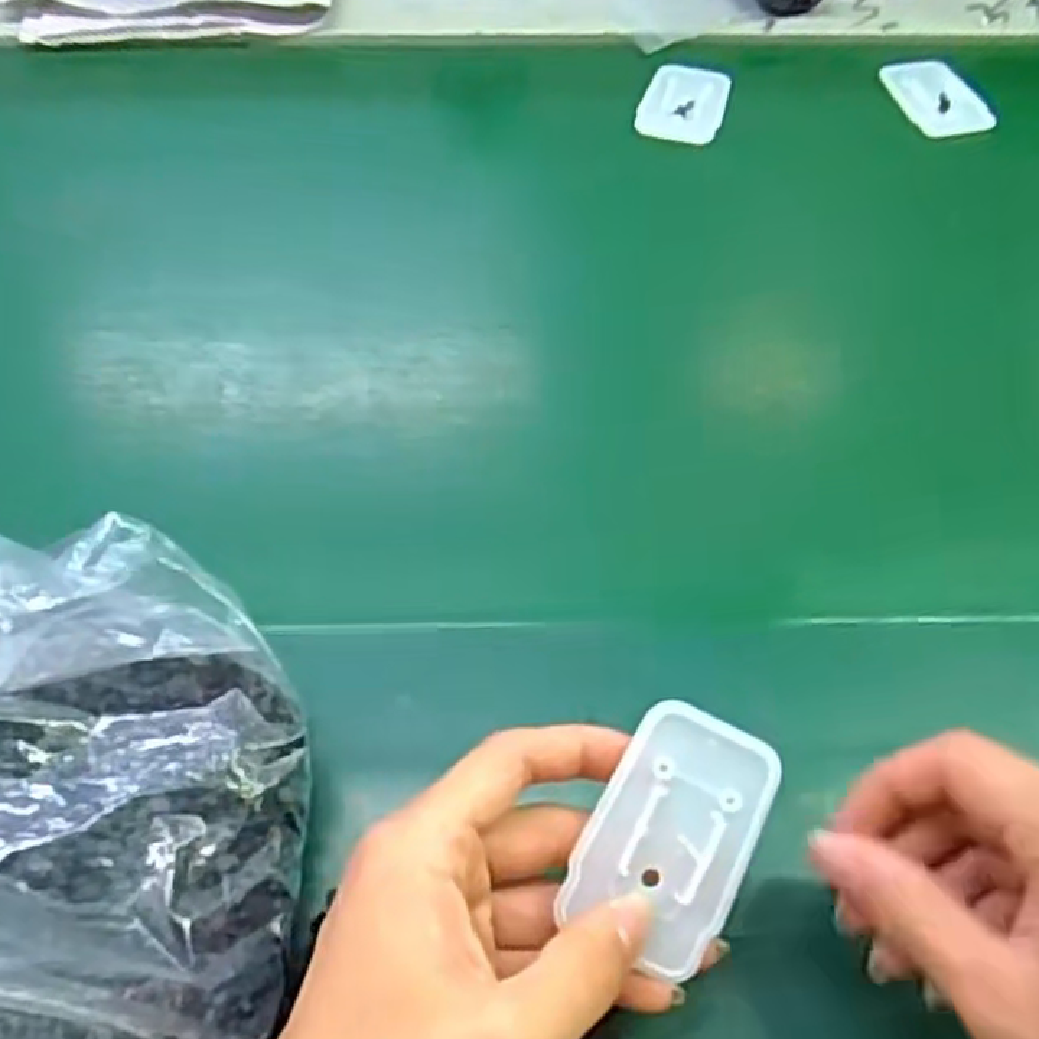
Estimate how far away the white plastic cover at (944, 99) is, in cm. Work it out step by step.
Endpoints: (879, 71), (996, 123)
Actual span ≈ 7.1 cm
Span in pixels = √((996 - 879)² + (123 - 71)²) = 128 px
Focal length ≈ 1060 px
Distance = focal length · actual span / span in pixels = 1060 · 7.1 / 128 = 58.8 cm
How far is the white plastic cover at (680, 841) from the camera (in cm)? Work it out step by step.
Endpoints: (753, 736), (639, 968)
Actual span ≈ 7.1 cm
Span in pixels = √((753 - 639)² + (968 - 736)²) = 258 px
Distance = focal length · actual span / span in pixels = 1060 · 7.1 / 258 = 29.2 cm
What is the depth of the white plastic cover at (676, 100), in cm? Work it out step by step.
Endpoints: (641, 98), (725, 114)
Actual span ≈ 4.7 cm
Span in pixels = √((725 - 641)² + (114 - 98)²) = 86 px
Distance = focal length · actual span / span in pixels = 1060 · 4.7 / 86 = 57.9 cm
